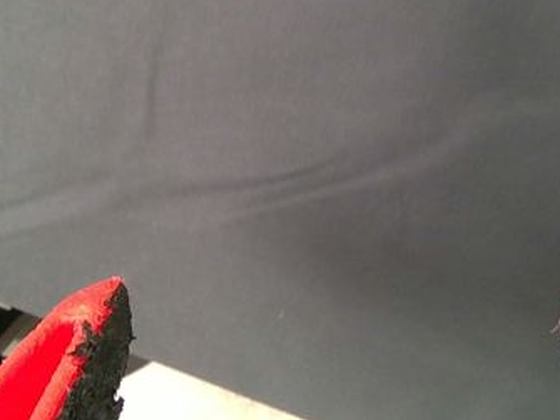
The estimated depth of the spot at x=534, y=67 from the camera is 0.160 m.
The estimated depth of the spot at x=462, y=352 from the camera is 0.207 m.
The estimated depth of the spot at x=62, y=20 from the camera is 0.169 m.
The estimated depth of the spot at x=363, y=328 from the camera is 0.208 m.
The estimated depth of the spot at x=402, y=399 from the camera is 0.220 m.
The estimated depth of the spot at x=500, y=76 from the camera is 0.162 m.
